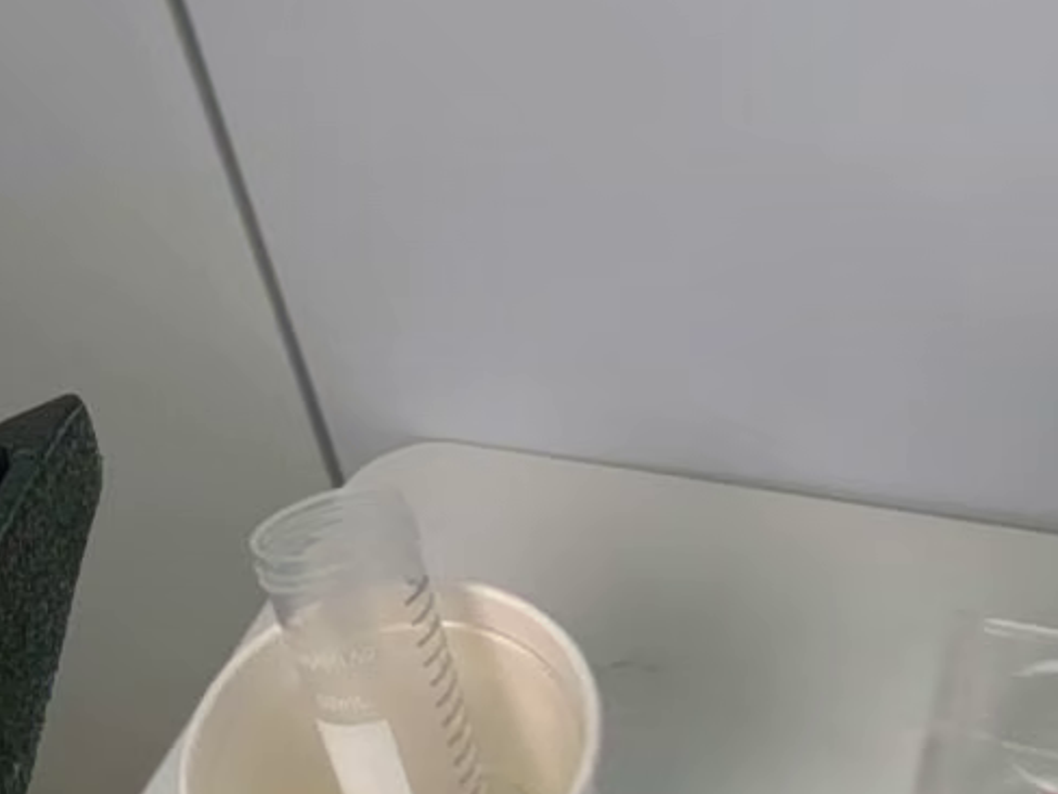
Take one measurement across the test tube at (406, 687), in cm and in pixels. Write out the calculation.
Actual size ≈ 3.0 cm
Edge pixels: (317, 721), (455, 669)
Apparent size = √((455 - 317)² + (721 - 669)²) = 147 px
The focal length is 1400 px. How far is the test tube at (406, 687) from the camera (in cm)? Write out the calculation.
Distance = focal length · actual size / apparent size = 1400 · 3.0 / 147 = 28.6 cm
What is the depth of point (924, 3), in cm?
31.2
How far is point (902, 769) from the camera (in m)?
0.36
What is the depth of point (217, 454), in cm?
56.6
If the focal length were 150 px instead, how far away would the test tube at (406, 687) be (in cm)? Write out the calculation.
Distance = focal length · actual size / apparent size = 150 · 3.0 / 147 = 3.1 cm
